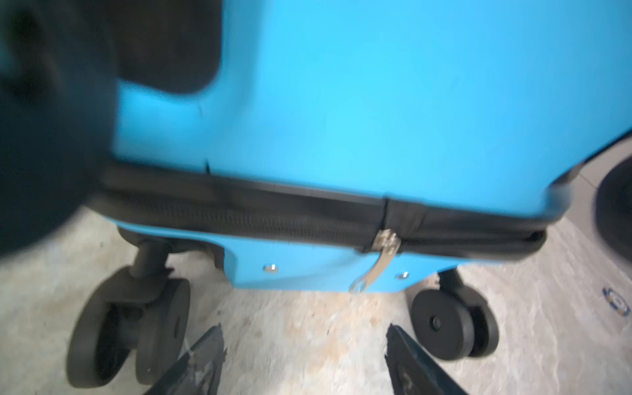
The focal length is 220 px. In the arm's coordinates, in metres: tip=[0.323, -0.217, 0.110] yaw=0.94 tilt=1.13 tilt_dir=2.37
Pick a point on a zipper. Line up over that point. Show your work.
Zipper: pixel (273, 222)
Going straight down, the gripper lands at: (267, 360)
Error right in the picture ~ -0.019 m, ignoring height (the point only appears right of the landing spot because of the viewpoint)
Error up in the picture ~ 0.041 m
Picture right, in the arm's axes = (cos(yaw), sin(yaw)) = (cos(0.94), sin(0.94)) = (0.590, 0.808)
Picture up, in the arm's axes = (-sin(yaw), cos(yaw)) = (-0.808, 0.590)
Move = error right * picture right + error up * picture up = -0.019 * (0.590, 0.808) + 0.041 * (-0.808, 0.590) = (-0.044, 0.009) m
Goal = tip + move = (0.323, -0.217) + (-0.044, 0.009) = (0.279, -0.208) m
Length of the move = sqrt((-0.044)**2 + 0.009**2) = 0.045 m
Lined up already (within 0.02 m)? 0.045 >= 0.02, so no
